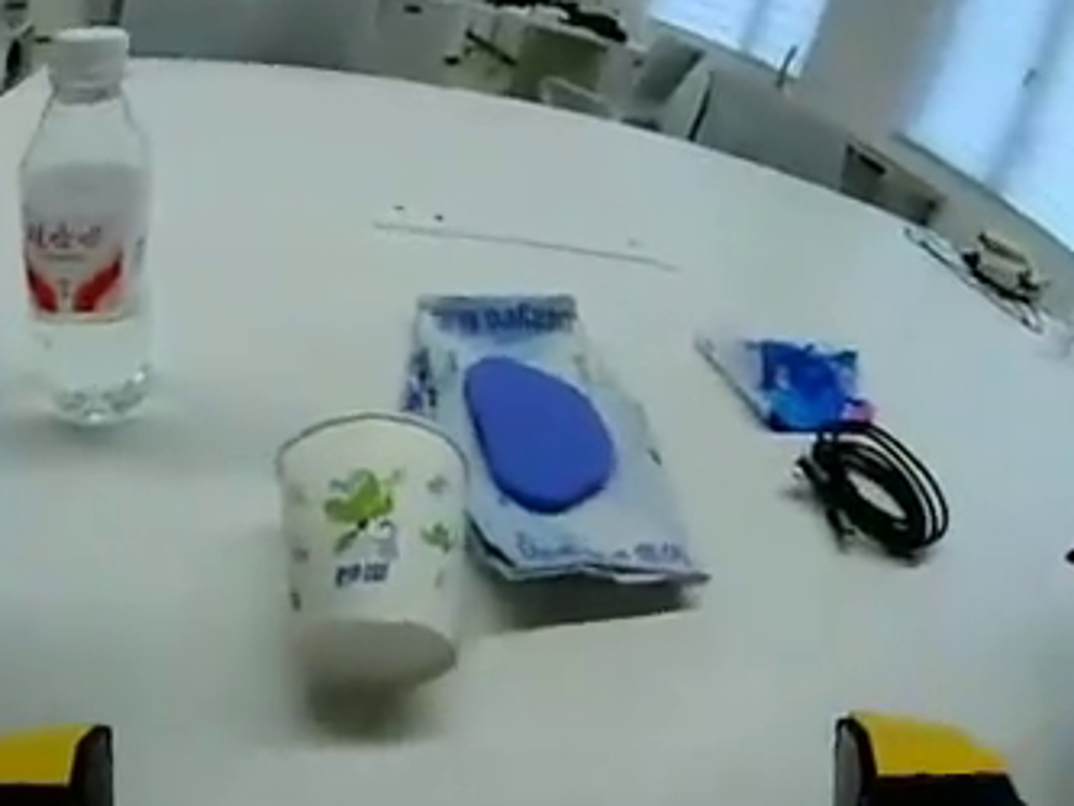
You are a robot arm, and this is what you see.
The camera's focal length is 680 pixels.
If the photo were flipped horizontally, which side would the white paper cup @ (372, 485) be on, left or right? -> Right.
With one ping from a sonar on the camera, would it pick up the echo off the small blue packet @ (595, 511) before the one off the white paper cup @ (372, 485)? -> No.
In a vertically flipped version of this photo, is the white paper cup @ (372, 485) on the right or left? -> Left.
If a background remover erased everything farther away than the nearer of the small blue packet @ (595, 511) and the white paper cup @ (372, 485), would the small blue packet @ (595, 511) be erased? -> Yes.
